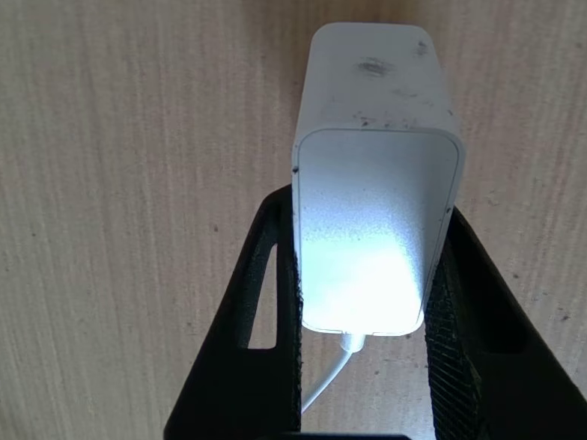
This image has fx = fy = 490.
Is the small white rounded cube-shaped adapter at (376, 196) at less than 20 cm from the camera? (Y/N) Y
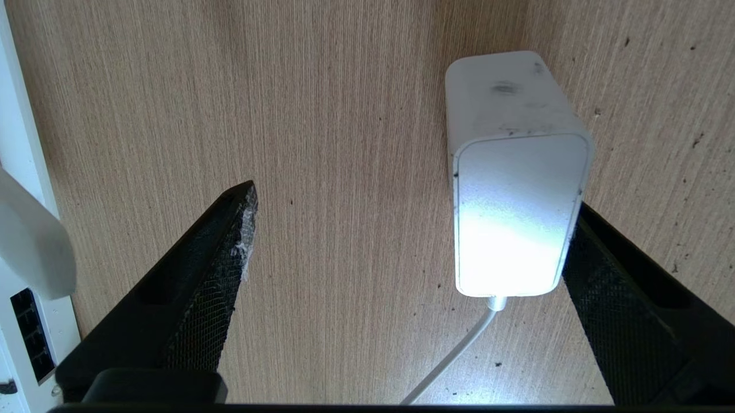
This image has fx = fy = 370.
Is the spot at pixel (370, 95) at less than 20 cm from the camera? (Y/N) Y
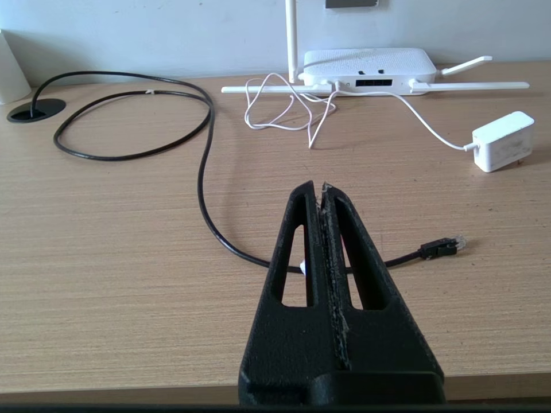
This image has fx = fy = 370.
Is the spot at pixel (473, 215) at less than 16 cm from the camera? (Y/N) N
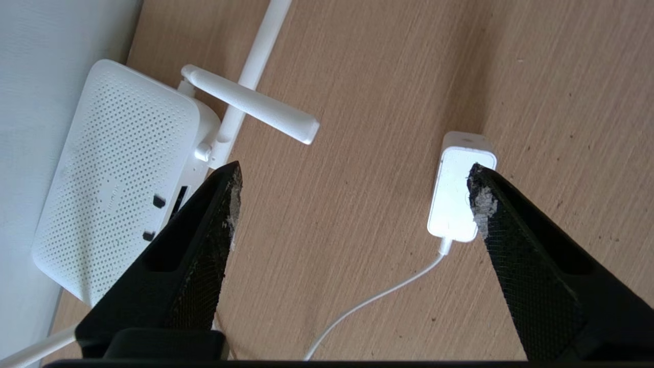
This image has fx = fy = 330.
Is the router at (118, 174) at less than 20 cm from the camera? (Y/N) N
